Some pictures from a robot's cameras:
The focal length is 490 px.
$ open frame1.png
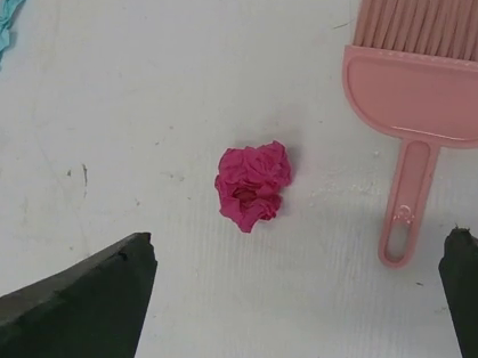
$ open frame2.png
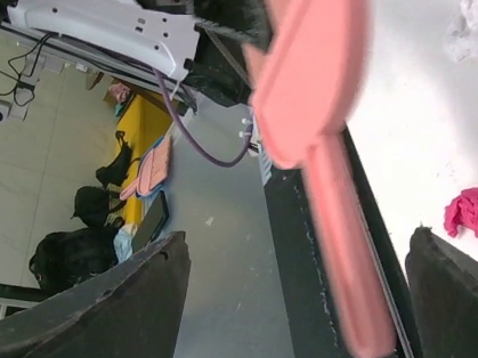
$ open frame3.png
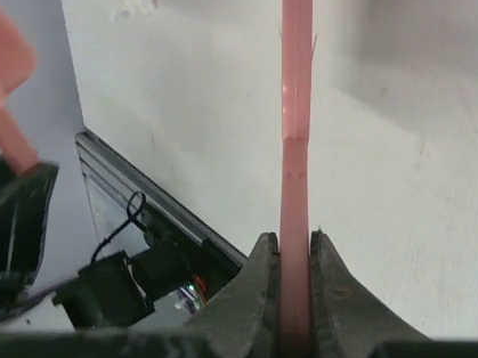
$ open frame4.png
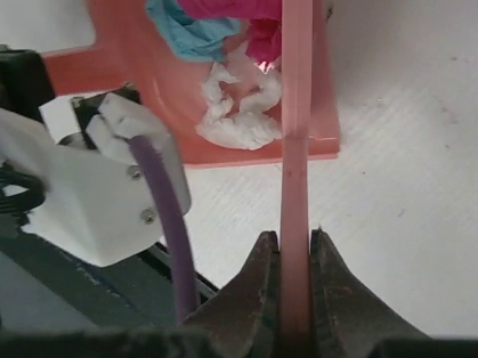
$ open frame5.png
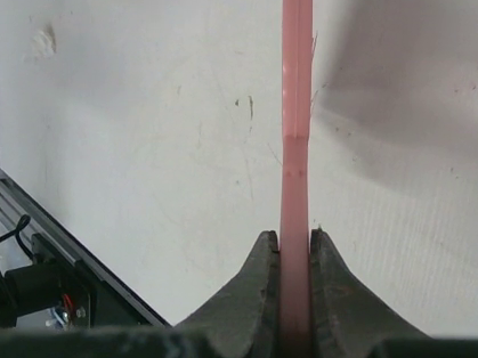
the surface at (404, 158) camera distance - 0.264 meters
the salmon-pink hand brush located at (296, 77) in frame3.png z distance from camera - 0.131 meters
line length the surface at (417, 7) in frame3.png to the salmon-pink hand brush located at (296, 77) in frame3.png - 0.172 meters
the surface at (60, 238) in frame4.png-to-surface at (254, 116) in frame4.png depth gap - 0.081 meters
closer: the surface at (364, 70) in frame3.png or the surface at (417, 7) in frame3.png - the surface at (417, 7) in frame3.png
